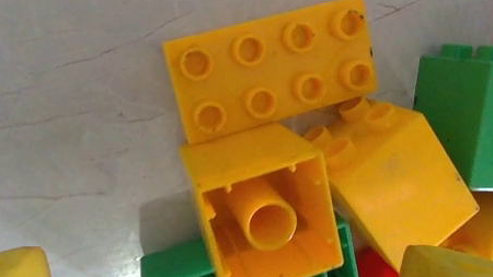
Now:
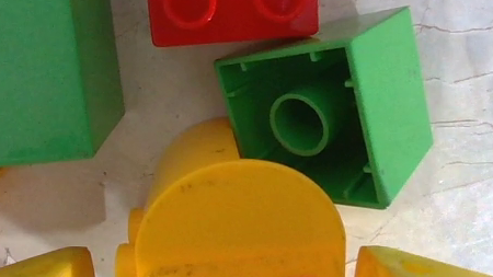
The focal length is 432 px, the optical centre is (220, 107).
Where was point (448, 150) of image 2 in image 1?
out of view
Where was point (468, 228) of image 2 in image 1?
out of view
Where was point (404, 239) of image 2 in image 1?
out of view
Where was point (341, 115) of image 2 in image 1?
out of view
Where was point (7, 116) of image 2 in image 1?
out of view
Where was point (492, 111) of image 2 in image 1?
out of view
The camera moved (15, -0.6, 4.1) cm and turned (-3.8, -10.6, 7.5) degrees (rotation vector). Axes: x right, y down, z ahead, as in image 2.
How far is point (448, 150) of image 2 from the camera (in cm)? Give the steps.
Same point in image 1: out of view, so can't triangulate
Depth ≈ 10.8 cm
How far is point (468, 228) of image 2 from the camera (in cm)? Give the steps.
Same point in image 1: out of view, so can't triangulate
Depth ≈ 11.3 cm
